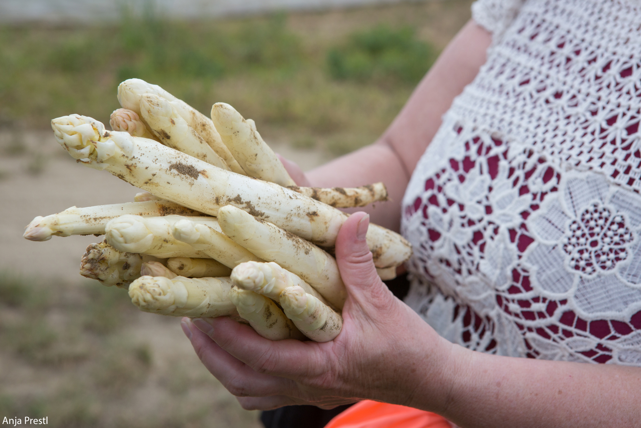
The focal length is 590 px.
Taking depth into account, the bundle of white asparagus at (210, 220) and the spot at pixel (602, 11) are 350mm apart.
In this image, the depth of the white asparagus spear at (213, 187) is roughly 367mm.
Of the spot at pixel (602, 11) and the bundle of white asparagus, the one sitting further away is the spot at pixel (602, 11).
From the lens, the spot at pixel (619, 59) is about 451mm away.
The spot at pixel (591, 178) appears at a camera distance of 430mm.
